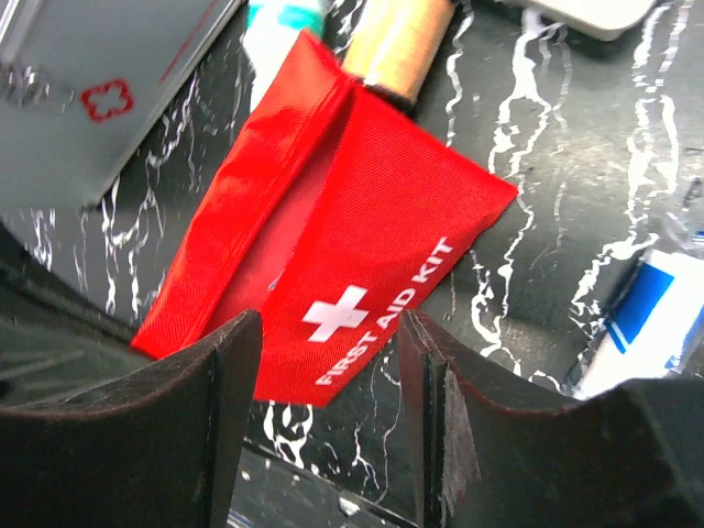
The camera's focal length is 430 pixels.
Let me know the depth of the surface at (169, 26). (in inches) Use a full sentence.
The photo places the surface at (169, 26) at a depth of 11.0 inches.
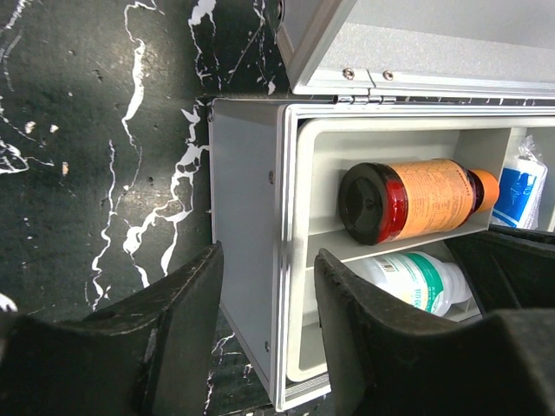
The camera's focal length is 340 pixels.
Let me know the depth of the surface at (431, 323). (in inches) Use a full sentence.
The photo places the surface at (431, 323) at a depth of 2.7 inches.
